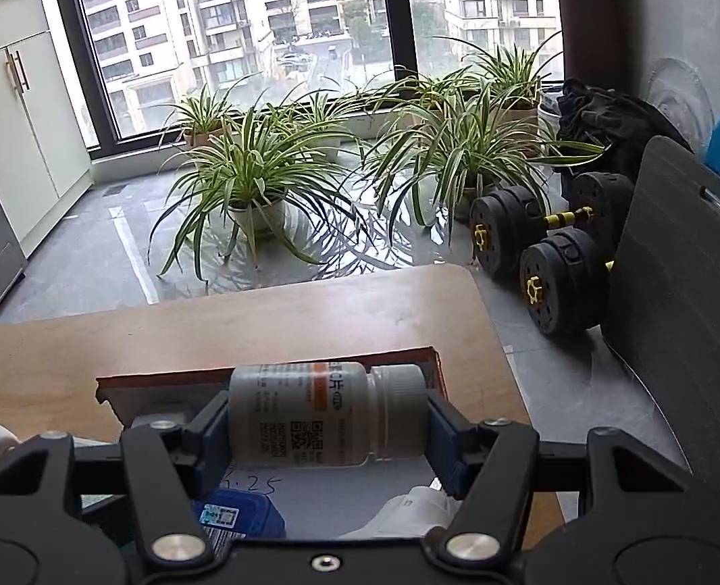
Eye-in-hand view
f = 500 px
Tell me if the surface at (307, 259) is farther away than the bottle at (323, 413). yes
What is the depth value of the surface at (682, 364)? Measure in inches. That's 23.8 inches.
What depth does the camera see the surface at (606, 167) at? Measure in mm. The surface at (606, 167) sits about 1031 millimetres away.
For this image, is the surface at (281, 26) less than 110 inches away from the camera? yes
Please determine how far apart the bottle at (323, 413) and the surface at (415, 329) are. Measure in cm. roughly 26.1 centimetres
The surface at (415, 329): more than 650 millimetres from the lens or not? no
